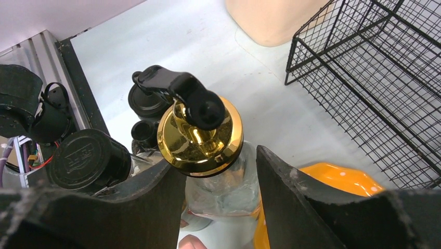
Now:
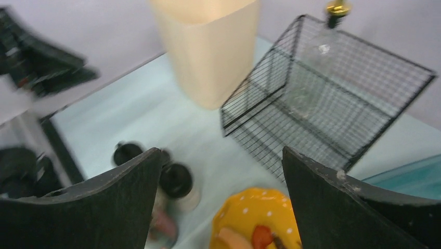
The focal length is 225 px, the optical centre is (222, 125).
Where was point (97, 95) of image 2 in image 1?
[124, 17]
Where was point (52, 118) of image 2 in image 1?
[69, 43]
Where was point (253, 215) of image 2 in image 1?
hidden
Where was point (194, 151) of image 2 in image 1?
[242, 100]
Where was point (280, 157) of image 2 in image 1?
[370, 124]
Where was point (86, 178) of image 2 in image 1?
[104, 119]
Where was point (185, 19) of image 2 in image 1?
out of view
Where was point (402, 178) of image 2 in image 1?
out of view
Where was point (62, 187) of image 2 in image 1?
[75, 126]
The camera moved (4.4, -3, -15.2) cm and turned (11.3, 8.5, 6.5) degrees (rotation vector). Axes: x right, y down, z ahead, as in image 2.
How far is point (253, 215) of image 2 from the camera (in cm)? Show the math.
Same point in image 1: hidden, so can't triangulate
Depth ~ 44.5 cm
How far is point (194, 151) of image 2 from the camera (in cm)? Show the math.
Same point in image 1: (242, 100)
Lens distortion: small
With the camera's turn undone = (242, 100) rotated by (-11.3, -8.5, -6.5) degrees = (208, 144)
Shift in x = 208 - 194 = 14 px
Pixels from centre = 208 - 222 = -14 px
Depth = (focal length * move right - pixels from centre * move ahead) / shift = (225 * 4.4 - (-14) * (-15.2)) / 14 = (990 - 212.8) / 14 = 777.2 / 14 = 55.5 cm
